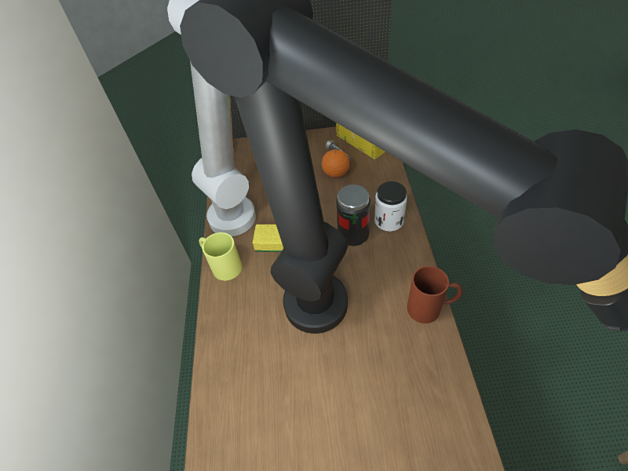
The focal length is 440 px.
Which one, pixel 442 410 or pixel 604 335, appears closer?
pixel 442 410

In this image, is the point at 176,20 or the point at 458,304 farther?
the point at 458,304

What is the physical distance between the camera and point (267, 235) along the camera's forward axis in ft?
3.552

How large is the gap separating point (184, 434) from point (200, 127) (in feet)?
3.421

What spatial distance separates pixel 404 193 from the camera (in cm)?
103.5

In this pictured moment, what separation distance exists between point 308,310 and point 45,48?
0.818 m

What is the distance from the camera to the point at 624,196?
0.419 metres

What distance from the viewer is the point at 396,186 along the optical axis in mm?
1051

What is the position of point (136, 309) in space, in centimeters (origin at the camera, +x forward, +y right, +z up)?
(128.0, -51.8, -21.7)

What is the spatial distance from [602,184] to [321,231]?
0.440 metres

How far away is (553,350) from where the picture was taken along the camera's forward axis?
1.532 m

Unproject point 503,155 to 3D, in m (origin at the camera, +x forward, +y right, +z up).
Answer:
(0.427, 0.185, 0.079)

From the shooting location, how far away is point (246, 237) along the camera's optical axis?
113.2cm

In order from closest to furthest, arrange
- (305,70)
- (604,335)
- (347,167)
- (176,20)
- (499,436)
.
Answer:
(305,70) → (176,20) → (347,167) → (499,436) → (604,335)

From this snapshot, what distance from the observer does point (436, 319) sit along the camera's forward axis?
94.3 cm

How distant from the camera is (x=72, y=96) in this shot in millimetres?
1057

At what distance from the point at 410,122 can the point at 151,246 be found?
1206mm
